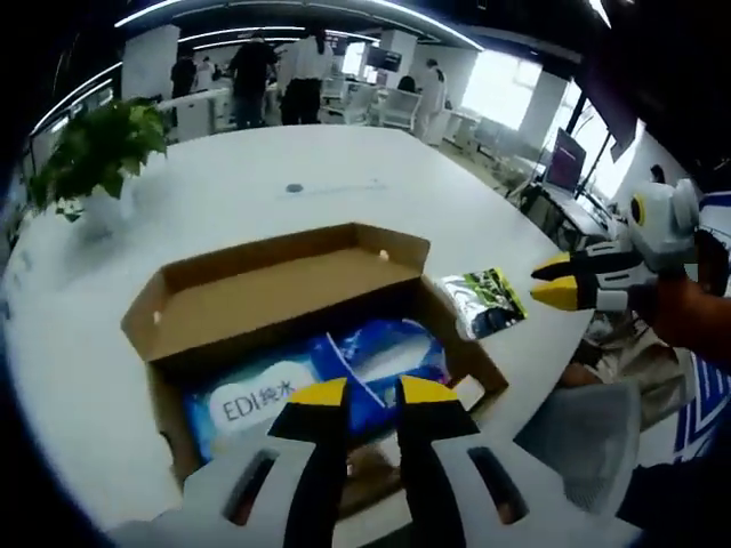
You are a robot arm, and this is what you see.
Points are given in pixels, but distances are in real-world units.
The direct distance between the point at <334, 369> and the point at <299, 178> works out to 0.475 meters.
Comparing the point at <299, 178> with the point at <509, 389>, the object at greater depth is the point at <299, 178>.
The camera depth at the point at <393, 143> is 0.888 meters.
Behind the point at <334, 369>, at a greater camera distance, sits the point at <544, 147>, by 2.863 meters.
